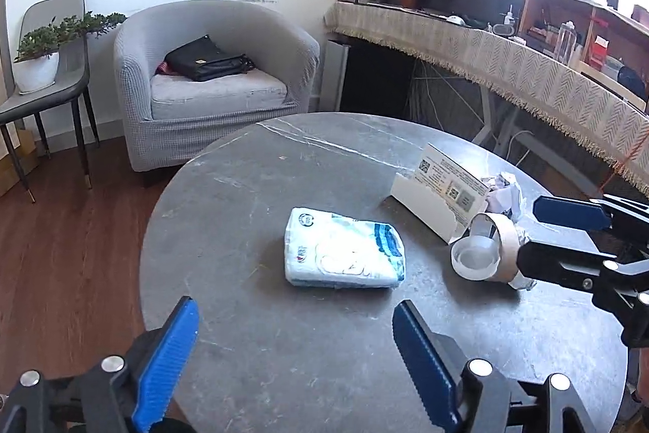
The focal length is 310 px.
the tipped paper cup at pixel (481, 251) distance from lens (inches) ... 8
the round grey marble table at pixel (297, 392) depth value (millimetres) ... 138
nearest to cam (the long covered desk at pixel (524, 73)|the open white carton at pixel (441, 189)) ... open white carton
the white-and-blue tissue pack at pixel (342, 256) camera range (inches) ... 7
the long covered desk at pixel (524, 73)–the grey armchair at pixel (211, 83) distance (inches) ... 41
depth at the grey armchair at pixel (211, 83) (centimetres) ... 101
